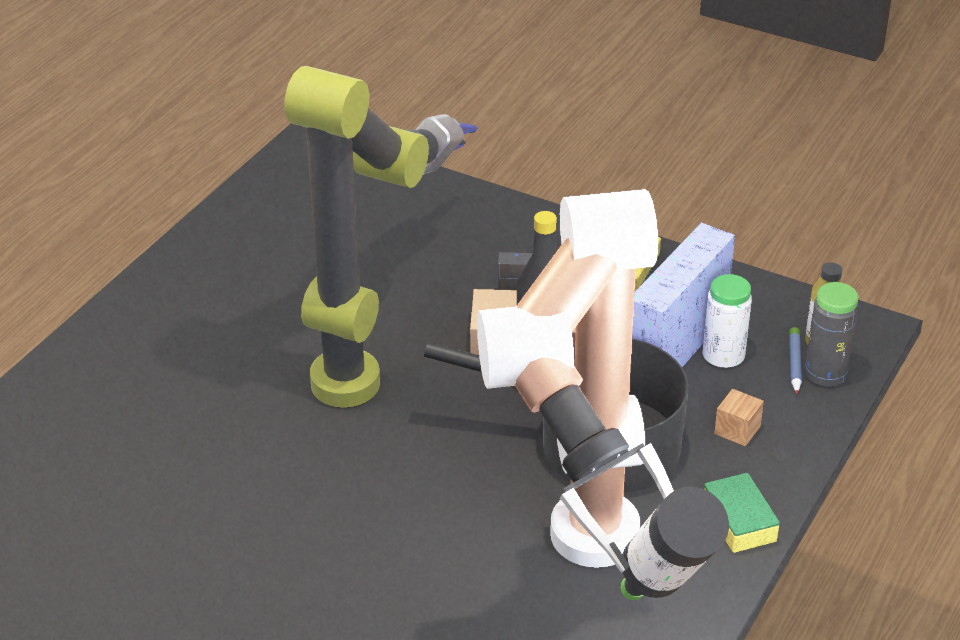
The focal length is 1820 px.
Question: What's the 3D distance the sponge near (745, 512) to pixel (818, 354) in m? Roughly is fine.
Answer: Around 0.3 m

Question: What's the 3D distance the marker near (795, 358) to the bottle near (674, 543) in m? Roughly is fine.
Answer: Around 0.9 m

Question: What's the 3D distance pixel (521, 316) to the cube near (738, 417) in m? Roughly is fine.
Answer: Around 0.6 m

